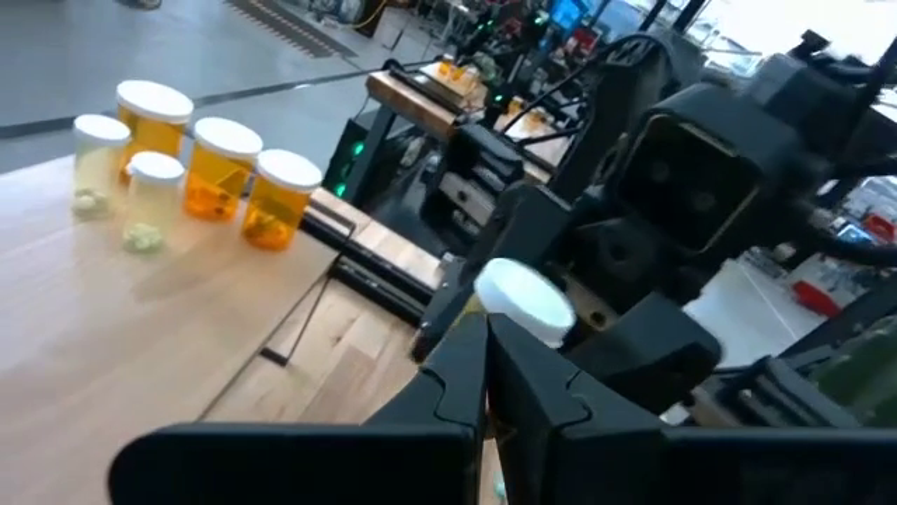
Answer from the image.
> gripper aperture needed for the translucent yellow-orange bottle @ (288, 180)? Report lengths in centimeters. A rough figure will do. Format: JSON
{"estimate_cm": 4}
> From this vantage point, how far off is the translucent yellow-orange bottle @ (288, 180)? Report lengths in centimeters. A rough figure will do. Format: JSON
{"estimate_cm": 31}
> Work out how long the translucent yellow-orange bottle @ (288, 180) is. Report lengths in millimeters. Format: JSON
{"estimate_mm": 74}
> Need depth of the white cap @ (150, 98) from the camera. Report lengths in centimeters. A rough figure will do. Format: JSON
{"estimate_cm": 30}
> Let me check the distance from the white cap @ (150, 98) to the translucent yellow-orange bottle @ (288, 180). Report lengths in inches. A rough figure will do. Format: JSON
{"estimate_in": 4}
